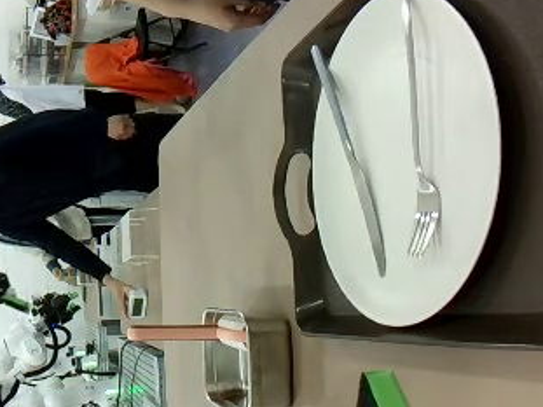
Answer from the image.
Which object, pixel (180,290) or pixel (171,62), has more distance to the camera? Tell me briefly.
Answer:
Between pixel (180,290) and pixel (171,62), the object deeper in the scene is pixel (171,62).
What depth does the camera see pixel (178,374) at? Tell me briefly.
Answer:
The depth of pixel (178,374) is 1.200 m.
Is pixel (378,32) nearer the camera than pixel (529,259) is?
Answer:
no
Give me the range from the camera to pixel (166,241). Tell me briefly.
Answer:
The z-distance from the camera to pixel (166,241) is 1.286 m.
